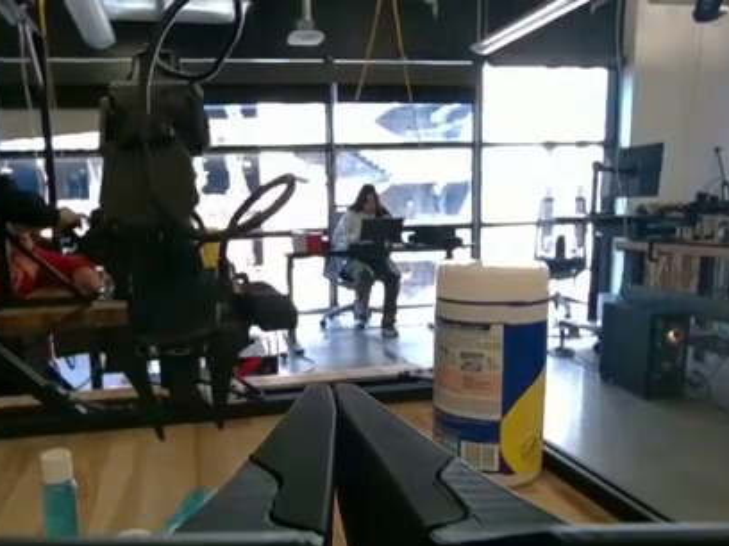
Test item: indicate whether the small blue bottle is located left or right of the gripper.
Left, that's it.
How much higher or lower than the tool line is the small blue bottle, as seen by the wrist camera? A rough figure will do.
Around 23 centimeters down, I think.
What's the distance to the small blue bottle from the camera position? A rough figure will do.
I'd estimate 44 centimeters.
